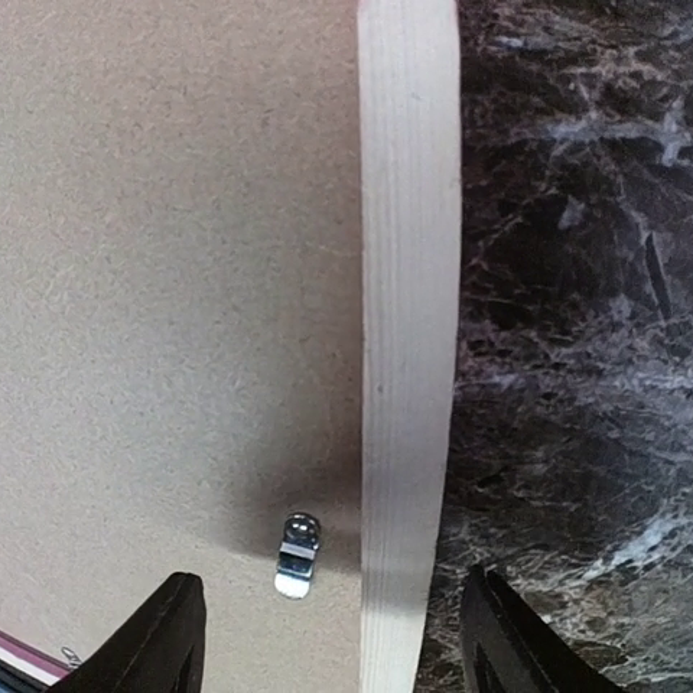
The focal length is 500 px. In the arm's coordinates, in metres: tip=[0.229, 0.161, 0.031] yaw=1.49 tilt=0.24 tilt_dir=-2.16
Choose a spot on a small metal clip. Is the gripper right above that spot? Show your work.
Small metal clip: at (302, 527)
Going straight down, the gripper lands at: (352, 537)
Error right in the picture ≈ -0.012 m
Error up in the picture ≈ 0.001 m
Picture right, in the arm's axes = (cos(yaw), sin(yaw)) = (cos(1.49), sin(1.49)) = (0.081, 0.997)
Picture up, in the arm's axes = (-sin(yaw), cos(yaw)) = (-0.997, 0.081)
Move = error right * picture right + error up * picture up = -0.012 * (0.081, 0.997) + 0.001 * (-0.997, 0.081) = (-0.002, -0.012) m
Goal = tip + move = (0.229, 0.161) + (-0.002, -0.012) = (0.227, 0.149) m
Length of the move = sqrt((-0.002)^2 + (-0.012)^2) = 0.012 m
Lined up (within 0.02 m)? 0.012 < 0.02, so yes
